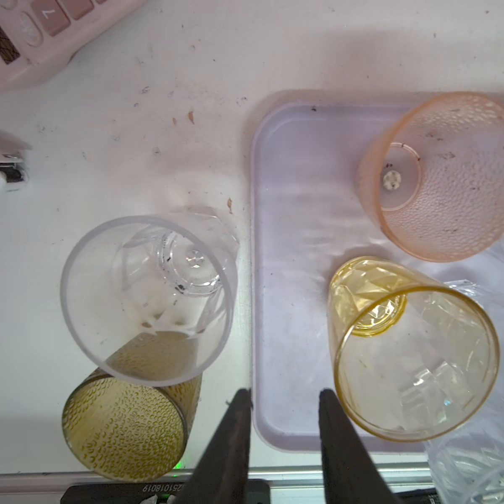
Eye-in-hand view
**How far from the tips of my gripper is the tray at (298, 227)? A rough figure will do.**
about 14 centimeters

